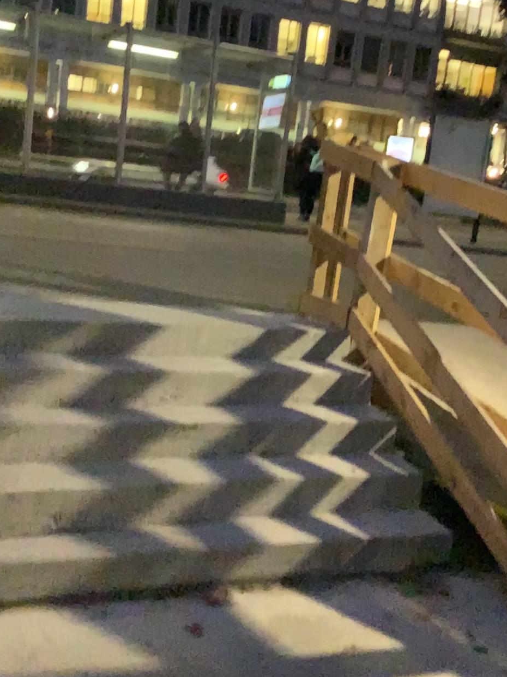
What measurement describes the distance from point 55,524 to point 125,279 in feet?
5.77

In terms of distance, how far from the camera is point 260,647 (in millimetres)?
3147

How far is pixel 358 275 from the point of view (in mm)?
4725

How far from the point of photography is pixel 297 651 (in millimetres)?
3154

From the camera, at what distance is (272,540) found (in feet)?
11.9

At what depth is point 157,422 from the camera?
13.2 ft

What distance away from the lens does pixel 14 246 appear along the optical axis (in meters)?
4.75

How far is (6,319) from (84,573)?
1428 millimetres

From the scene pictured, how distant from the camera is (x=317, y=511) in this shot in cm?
382

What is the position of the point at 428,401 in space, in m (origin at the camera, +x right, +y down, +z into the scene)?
(0.86, 0.31, 4.27)

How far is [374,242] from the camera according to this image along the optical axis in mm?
4673

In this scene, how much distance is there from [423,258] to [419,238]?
0.40ft

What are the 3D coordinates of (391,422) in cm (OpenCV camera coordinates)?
(71, 43, 449)

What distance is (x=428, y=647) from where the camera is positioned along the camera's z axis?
326 centimetres

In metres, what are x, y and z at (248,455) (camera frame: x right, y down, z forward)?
(-0.02, 0.53, 4.01)
